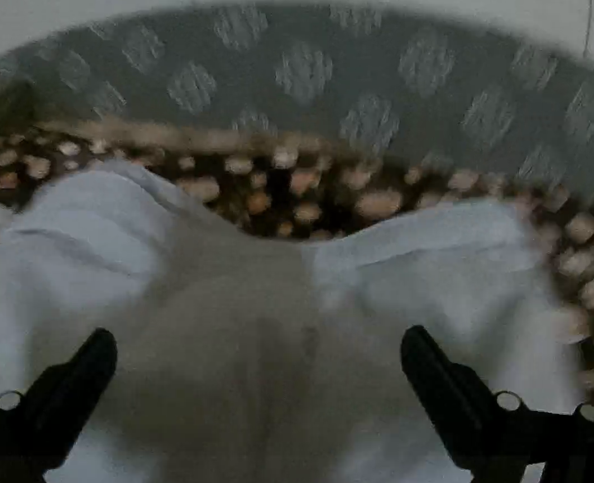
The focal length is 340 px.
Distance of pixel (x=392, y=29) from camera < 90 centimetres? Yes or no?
yes
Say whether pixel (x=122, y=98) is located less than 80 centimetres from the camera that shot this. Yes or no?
yes
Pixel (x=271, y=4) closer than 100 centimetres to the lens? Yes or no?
yes
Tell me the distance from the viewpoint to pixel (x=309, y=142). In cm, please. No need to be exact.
about 49 centimetres
